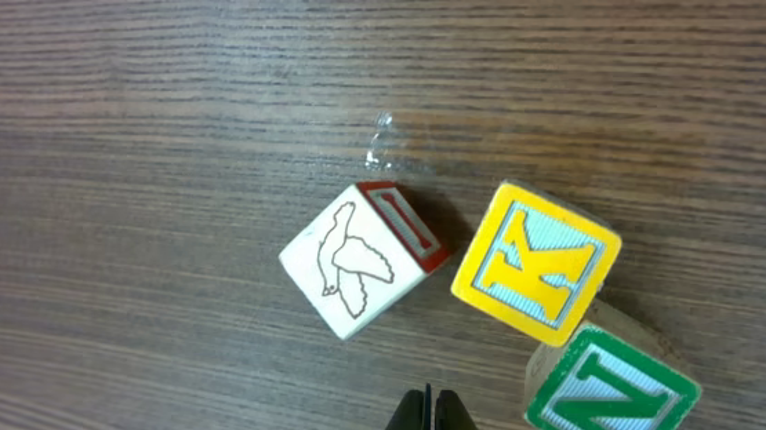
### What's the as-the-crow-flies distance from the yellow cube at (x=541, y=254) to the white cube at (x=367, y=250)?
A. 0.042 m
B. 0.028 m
A

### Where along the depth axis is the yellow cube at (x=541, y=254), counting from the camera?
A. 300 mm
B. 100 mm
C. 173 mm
B

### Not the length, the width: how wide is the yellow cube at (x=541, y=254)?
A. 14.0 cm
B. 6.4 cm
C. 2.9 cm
C

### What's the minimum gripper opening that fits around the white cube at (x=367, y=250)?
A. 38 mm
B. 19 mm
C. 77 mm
A

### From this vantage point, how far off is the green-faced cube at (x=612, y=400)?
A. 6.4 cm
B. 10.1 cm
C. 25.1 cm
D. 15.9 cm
B

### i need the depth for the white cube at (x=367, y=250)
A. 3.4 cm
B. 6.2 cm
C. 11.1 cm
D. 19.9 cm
C

